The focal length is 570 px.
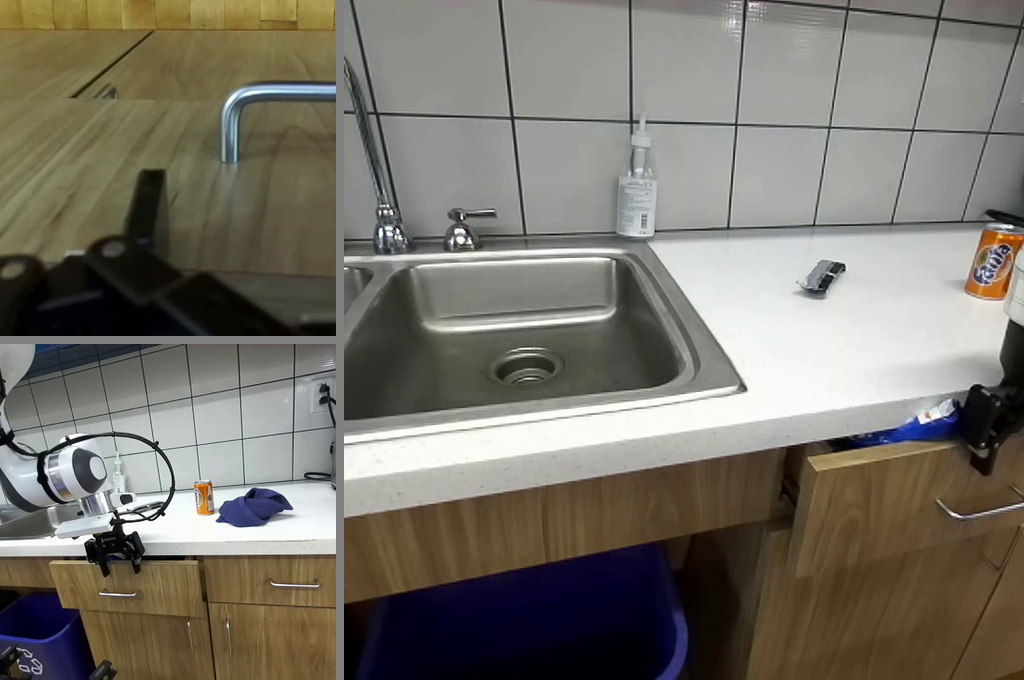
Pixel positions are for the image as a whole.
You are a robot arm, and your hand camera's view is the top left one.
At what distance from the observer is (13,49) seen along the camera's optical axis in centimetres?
74.4

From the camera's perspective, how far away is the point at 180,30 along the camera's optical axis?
2.744 feet

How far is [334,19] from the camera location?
0.866 metres

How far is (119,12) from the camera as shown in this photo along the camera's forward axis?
3.038 feet

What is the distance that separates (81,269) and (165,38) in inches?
27.51

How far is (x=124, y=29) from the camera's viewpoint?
0.923m

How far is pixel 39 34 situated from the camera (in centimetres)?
83.8

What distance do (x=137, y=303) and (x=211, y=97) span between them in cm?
43.3

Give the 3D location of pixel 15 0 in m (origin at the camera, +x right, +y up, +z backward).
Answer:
(-0.253, 0.279, -0.953)

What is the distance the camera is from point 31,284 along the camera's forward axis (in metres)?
0.106

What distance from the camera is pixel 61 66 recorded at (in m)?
0.640

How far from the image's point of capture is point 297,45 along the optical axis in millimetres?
734

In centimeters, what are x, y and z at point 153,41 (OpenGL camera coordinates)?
(-1.9, 17.1, -76.4)

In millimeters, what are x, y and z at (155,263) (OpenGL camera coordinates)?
(-2, -18, -107)

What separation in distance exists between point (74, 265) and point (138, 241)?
0.014 meters
